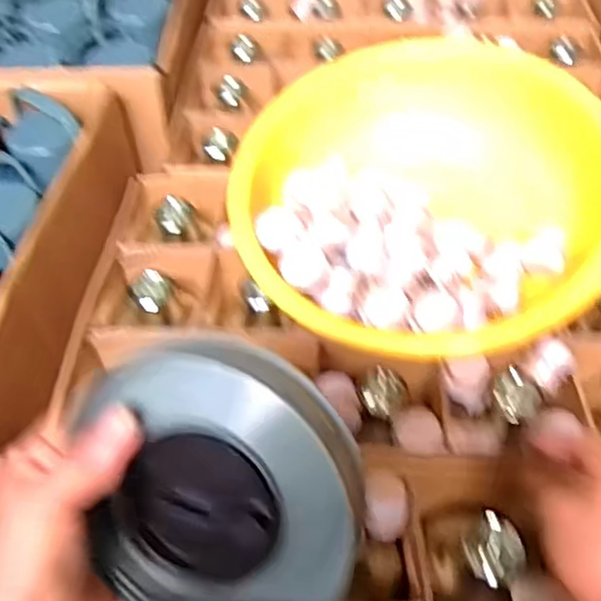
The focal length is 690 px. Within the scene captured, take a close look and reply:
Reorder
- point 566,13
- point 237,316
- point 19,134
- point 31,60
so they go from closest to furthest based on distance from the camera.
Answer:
point 237,316, point 19,134, point 31,60, point 566,13

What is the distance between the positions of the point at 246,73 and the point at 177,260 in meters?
0.37

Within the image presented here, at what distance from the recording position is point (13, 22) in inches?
39.38

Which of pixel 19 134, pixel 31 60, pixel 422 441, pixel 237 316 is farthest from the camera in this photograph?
pixel 31 60

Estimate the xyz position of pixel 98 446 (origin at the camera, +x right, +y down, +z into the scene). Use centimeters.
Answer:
(-8.2, 5.9, 27.8)

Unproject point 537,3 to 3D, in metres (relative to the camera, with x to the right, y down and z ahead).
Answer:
(0.374, -0.470, 1.077)

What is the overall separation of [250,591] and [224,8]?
1026mm

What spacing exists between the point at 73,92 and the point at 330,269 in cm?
41.4

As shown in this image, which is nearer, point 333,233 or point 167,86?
point 333,233

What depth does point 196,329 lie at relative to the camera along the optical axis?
712 mm

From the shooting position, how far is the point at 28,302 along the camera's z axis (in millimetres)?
671

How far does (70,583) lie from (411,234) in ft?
1.50

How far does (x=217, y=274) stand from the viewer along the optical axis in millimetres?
744

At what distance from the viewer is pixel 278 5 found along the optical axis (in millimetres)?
1112

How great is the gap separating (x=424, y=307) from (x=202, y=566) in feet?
1.11

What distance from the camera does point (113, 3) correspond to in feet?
3.27

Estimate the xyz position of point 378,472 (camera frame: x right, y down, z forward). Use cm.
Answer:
(6.7, 14.8, 60.0)

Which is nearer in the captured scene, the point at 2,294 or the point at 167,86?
the point at 2,294

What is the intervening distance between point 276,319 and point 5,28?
0.65 meters

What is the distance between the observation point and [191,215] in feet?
2.62

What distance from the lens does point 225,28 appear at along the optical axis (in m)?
1.07

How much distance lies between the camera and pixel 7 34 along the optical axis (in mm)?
982

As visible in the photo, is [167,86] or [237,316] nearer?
[237,316]
